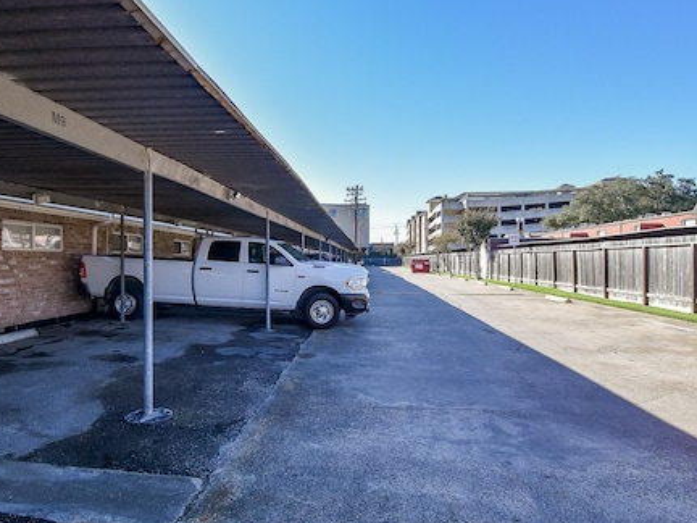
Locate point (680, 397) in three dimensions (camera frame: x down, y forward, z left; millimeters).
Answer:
(1588, 6198, -3826)

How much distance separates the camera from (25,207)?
9.58m

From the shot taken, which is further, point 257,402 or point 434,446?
point 257,402

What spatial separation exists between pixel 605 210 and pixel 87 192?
6368 cm

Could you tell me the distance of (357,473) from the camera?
3.82 m

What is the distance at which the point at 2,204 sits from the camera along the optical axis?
8851mm

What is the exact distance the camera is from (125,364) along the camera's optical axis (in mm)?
7170

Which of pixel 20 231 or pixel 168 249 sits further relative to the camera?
pixel 168 249

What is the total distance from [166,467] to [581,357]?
6992 mm

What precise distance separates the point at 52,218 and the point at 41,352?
13.4 feet

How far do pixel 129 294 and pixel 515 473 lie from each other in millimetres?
9974

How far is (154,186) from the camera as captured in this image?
24.5 feet

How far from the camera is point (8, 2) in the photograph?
106 inches

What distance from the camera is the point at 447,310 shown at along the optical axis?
15641mm

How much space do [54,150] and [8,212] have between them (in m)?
5.19

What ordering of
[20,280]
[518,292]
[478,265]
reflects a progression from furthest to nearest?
[478,265] > [518,292] > [20,280]

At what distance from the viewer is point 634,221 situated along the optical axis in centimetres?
3307

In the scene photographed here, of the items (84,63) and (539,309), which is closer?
(84,63)

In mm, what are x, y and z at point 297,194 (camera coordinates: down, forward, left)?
(-1328, 10069, 1035)

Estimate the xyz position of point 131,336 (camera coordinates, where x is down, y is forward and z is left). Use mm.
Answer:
(1450, 9498, 4198)

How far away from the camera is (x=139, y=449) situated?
411cm

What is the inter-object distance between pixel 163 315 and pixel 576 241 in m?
17.4

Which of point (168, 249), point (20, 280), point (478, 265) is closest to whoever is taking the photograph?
point (20, 280)
